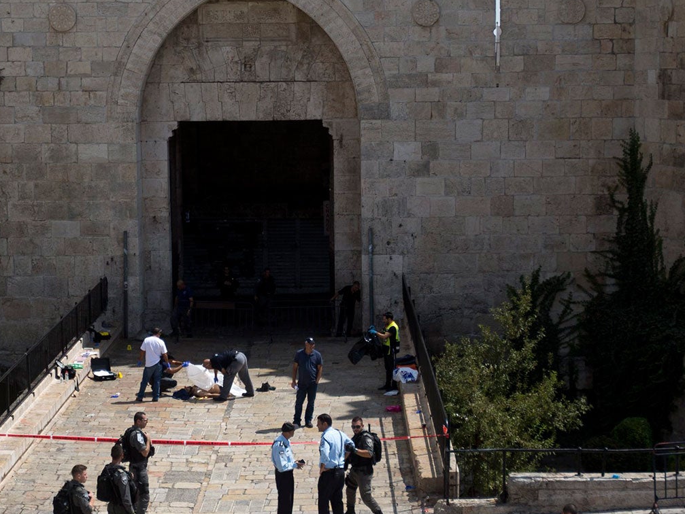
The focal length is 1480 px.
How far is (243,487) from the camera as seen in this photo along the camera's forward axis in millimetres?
17130

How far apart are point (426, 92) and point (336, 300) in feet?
12.0

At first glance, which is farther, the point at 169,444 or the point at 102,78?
the point at 102,78

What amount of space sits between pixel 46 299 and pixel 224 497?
23.8ft

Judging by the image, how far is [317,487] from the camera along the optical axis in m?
16.9

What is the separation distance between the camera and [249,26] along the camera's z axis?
23291 millimetres

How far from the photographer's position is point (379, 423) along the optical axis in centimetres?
1915

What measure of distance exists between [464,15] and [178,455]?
336 inches

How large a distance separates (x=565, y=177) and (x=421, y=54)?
114 inches

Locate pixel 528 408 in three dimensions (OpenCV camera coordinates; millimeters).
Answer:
(2212, 1808, 17891)

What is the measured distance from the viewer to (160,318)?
23791mm

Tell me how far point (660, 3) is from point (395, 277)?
568cm

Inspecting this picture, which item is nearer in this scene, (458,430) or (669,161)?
(458,430)

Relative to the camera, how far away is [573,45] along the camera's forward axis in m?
22.7

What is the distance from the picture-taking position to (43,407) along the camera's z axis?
19.1 meters

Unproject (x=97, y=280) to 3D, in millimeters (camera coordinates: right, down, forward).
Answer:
(-3824, 369, 22960)

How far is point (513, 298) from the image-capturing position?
21346 millimetres

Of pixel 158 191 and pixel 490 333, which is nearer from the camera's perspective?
pixel 490 333

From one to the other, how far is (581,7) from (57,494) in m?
11.9

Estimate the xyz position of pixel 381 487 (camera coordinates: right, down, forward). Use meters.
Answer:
(0.44, 2.63, 17.08)

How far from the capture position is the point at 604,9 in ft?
74.3
